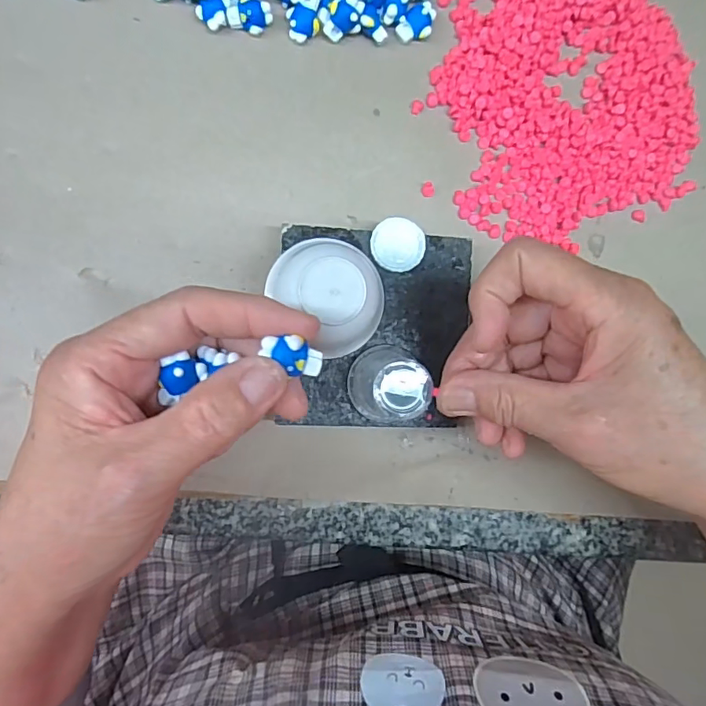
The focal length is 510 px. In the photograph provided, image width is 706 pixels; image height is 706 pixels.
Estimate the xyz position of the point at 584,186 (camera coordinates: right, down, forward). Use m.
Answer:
(0.130, -0.093, 0.285)

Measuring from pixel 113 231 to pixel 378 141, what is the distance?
5.65 inches

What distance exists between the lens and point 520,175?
0.928 feet

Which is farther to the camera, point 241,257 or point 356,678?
point 241,257

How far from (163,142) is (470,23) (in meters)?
0.18

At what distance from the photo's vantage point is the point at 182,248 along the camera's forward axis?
25.7 cm

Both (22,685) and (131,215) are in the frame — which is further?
(131,215)

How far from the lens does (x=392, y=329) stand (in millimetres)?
257

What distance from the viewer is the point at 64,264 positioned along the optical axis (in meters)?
0.25

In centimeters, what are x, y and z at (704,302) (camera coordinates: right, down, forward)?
(21.0, -3.0, 30.4)

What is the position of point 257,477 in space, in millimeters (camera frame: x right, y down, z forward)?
(-50, 66, 268)

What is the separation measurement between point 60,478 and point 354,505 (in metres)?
0.16

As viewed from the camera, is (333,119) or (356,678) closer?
(356,678)

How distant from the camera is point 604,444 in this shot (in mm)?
178

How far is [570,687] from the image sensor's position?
0.20 metres

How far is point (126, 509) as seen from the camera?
0.15m

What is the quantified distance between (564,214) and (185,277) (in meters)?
0.21

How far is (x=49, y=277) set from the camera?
0.25 meters

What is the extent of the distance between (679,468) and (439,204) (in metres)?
0.17

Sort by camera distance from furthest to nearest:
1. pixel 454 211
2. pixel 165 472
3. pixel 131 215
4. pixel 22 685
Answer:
pixel 454 211
pixel 131 215
pixel 22 685
pixel 165 472

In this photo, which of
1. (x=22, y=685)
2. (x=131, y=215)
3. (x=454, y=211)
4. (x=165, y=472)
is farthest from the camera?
(x=454, y=211)

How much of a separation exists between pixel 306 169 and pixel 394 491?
17.8 cm

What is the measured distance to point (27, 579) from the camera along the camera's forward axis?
0.15 meters
